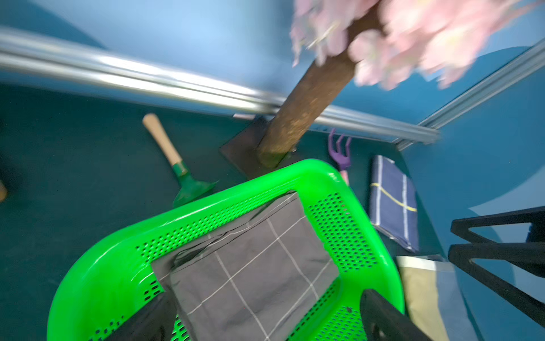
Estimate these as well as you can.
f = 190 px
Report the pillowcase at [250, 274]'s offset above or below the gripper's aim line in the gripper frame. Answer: down by 0.148 m
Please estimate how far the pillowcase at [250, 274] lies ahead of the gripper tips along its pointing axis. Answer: 0.116 m
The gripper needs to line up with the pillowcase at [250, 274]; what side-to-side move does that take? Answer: left by 0.027 m
